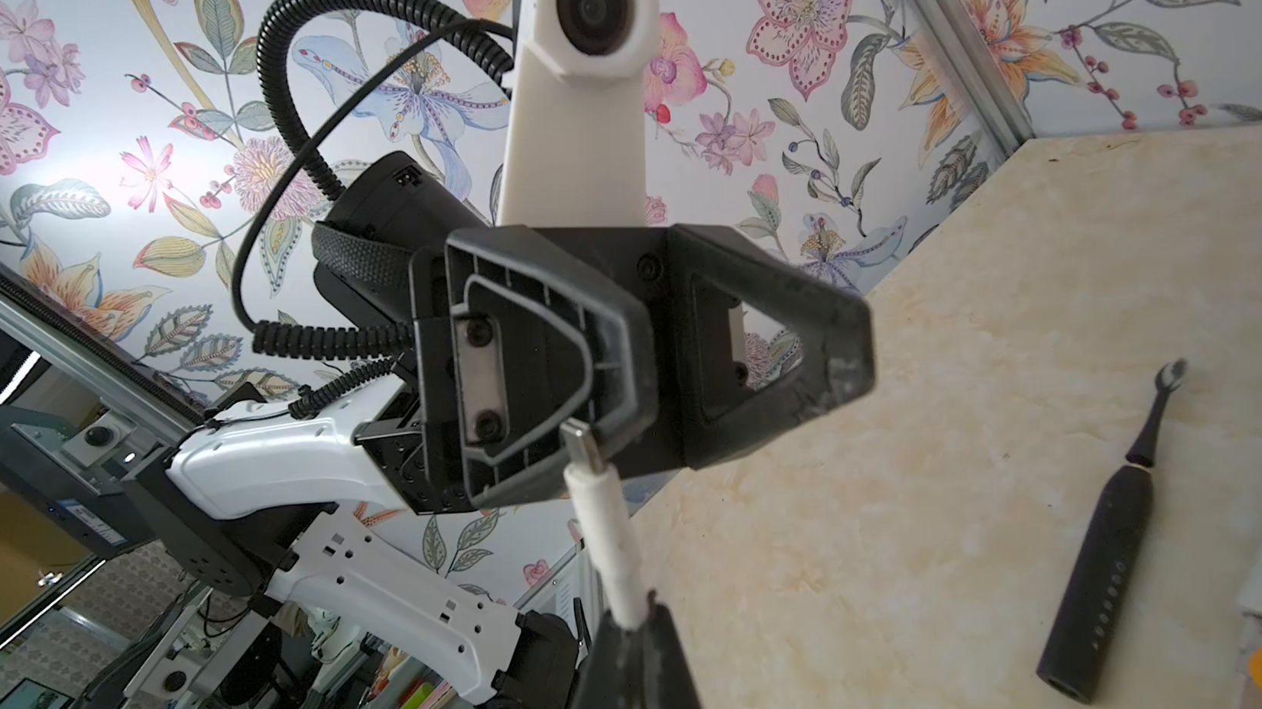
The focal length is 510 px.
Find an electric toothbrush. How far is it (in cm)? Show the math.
Location: (1098, 555)
Opposite edges: (1062, 693), (1166, 365)
Apparent size = √((1166 − 1062)² + (693 − 365)²) = 344 px
Physical size ≈ 21.7 cm
Distance from the camera = focal length × physical size / apparent size = 510 × 21.7 / 344 = 32.2 cm
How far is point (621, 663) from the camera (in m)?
0.08
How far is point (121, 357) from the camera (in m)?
0.66
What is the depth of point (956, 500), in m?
0.40
